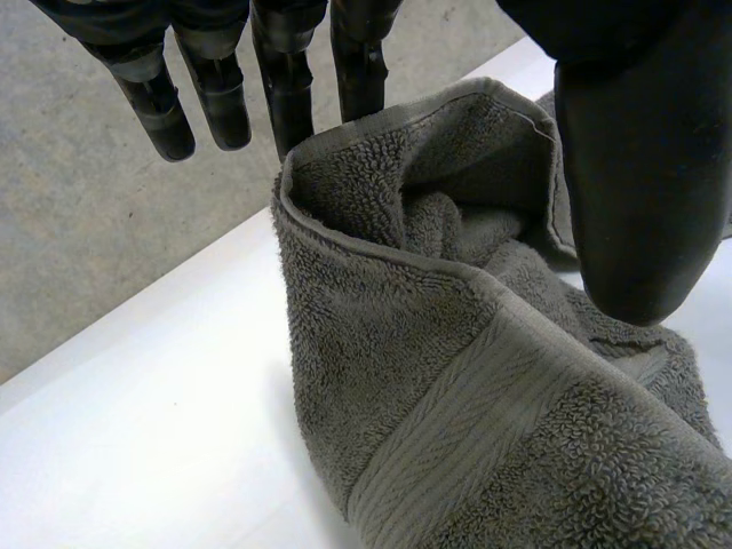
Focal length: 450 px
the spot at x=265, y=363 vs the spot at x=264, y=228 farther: The spot at x=264, y=228
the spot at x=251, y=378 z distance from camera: 0.331 m
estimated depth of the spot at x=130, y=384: 0.414 m
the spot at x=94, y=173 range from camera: 0.613 m
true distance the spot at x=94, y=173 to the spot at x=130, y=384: 0.351 m
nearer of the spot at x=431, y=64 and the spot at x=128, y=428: The spot at x=128, y=428
